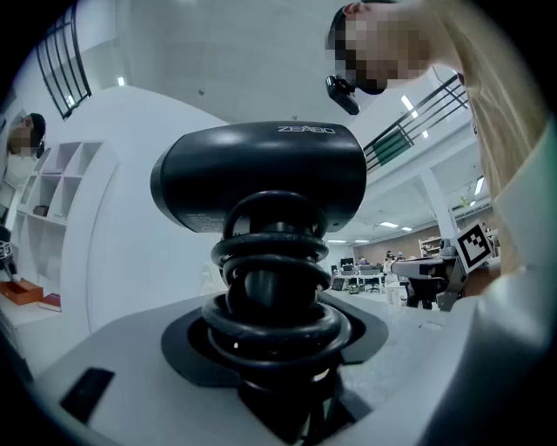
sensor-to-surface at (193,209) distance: 0.086m.
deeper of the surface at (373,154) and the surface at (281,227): The surface at (373,154).
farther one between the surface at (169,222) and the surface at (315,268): The surface at (169,222).
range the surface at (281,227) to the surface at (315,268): 0.031m.
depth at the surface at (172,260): 0.663m.
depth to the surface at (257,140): 0.074m.
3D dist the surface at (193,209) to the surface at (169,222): 0.896m.
